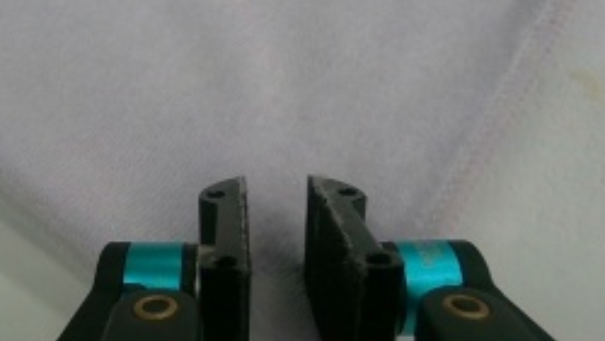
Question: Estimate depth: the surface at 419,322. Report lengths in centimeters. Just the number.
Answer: 7.0

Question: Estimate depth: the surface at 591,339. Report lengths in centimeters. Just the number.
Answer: 11.3

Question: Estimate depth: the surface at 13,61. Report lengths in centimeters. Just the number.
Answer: 14.8

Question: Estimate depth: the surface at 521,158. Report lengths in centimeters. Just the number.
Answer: 13.7

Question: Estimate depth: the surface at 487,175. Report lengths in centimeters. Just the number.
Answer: 13.4

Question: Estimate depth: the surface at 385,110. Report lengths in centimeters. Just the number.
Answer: 14.3

